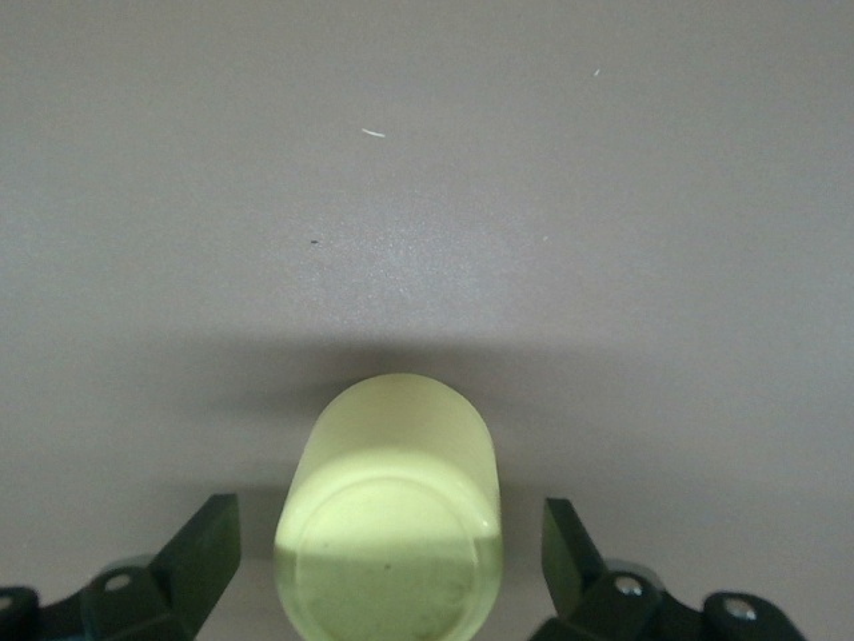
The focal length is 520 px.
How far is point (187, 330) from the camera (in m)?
0.20
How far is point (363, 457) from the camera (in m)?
0.13
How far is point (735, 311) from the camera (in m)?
0.21
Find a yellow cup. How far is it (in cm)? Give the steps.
Position in the image: (390, 530)
Endpoints: (284, 507), (498, 507)
Apparent size = 498 - 284 = 214 px
Real size ≈ 5.3 cm
Distance = focal length × real size / apparent size = 520 × 5.3 / 214 = 12.9 cm
